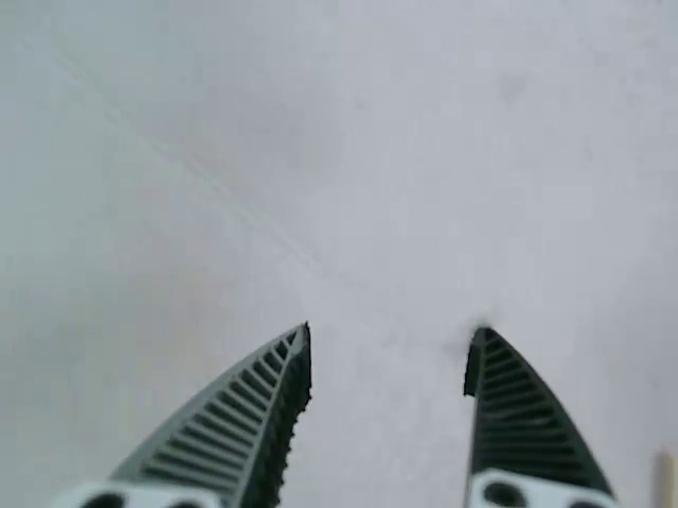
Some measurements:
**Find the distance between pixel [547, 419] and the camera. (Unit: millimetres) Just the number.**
91

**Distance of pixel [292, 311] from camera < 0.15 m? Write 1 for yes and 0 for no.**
0

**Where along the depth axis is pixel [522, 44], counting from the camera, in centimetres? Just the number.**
27.3

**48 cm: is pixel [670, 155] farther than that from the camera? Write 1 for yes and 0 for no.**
0

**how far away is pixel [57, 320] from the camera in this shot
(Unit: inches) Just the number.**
9.9

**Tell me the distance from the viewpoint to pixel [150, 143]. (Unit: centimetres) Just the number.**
26.8

